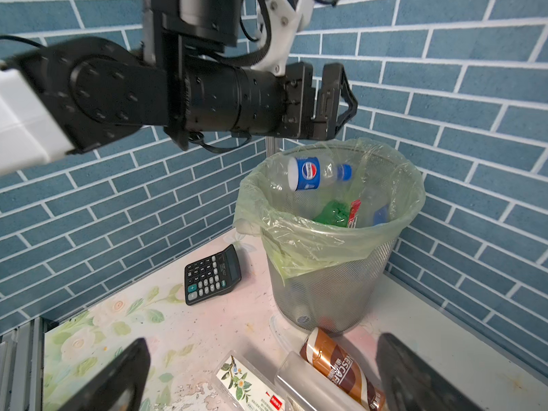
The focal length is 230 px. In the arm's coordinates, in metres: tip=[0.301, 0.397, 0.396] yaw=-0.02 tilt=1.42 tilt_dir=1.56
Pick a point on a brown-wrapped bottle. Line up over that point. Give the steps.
Brown-wrapped bottle: at (335, 363)
Where the gripper would land: below the picture
Error right in the picture ≈ 0.106 m
Error up in the picture ≈ 0.129 m
Picture right, in the arm's axes = (cos(yaw), sin(yaw)) = (cos(-0.02), sin(-0.02)) = (1.000, -0.020)
Picture up, in the arm's axes = (-sin(yaw), cos(yaw)) = (0.020, 1.000)
Move = error right × picture right + error up × picture up = 0.106 × (1.000, -0.020) + 0.129 × (0.020, 1.000) = (0.109, 0.127) m
New position = tip + move = (0.301, 0.397) + (0.109, 0.127) = (0.410, 0.524) m
Length of the move = √(0.109² + 0.127²) = 0.167 m
Lined up already (within 0.02 m)? 0.167 ≥ 0.02, so no
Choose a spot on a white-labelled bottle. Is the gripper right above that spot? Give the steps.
White-labelled bottle: at (243, 380)
Where the gripper would land: below the picture
Error right in the picture ≈ -0.045 m
Error up in the picture ≈ 0.111 m
Picture right, in the arm's axes = (cos(yaw), sin(yaw)) = (cos(-0.02), sin(-0.02)) = (1.000, -0.020)
Picture up, in the arm's axes = (-sin(yaw), cos(yaw)) = (0.020, 1.000)
Move = error right × picture right + error up × picture up = -0.045 × (1.000, -0.020) + 0.111 × (0.020, 1.000) = (-0.043, 0.112) m
New position = tip + move = (0.301, 0.397) + (-0.043, 0.112) = (0.258, 0.509) m
Length of the move = √((-0.043)² + 0.112²) = 0.120 m
Lined up (within 0.02 m)? 0.120 ≥ 0.02, so no
